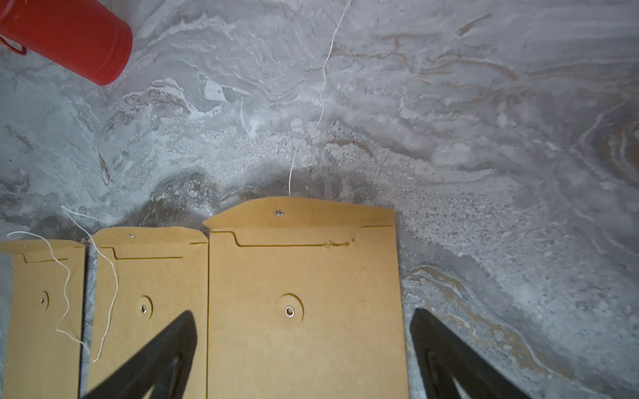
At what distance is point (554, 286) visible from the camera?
5.32 inches

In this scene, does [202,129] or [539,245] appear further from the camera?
[202,129]

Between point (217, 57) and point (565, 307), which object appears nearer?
point (565, 307)

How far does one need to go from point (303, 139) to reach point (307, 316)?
0.464ft

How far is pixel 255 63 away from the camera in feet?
0.766

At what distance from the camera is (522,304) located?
139 millimetres

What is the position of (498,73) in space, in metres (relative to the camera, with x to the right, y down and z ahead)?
(0.137, -0.082, 0.158)

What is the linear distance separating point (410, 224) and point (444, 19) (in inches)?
6.04

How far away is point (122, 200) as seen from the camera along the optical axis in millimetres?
277

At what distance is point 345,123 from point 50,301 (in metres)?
0.436

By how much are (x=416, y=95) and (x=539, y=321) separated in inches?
6.31

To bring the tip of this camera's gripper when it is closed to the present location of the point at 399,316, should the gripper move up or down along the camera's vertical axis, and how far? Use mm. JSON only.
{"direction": "down", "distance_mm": 28}

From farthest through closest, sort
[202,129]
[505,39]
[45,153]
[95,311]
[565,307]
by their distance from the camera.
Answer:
[45,153] > [95,311] > [202,129] > [505,39] > [565,307]

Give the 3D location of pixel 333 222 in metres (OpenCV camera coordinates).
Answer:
(0.022, 0.019, 0.179)

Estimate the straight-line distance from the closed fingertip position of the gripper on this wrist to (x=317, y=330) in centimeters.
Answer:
9.5

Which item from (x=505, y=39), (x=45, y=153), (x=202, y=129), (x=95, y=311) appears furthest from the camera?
(x=45, y=153)

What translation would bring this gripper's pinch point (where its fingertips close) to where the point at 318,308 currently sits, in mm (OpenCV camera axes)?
(9, 32, 83)

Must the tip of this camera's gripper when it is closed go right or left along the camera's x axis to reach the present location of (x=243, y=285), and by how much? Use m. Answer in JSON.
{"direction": "left", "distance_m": 0.059}

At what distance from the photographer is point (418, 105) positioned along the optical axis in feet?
0.572

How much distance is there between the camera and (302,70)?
0.700ft

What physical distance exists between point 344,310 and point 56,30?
1.317ft

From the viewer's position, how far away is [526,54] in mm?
154

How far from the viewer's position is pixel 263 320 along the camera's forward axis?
194mm

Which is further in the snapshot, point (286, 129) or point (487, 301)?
point (286, 129)

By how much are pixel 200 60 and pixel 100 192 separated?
209 millimetres

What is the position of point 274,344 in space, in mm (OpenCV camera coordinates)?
(-27, 116, 188)

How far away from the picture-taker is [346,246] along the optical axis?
176 mm
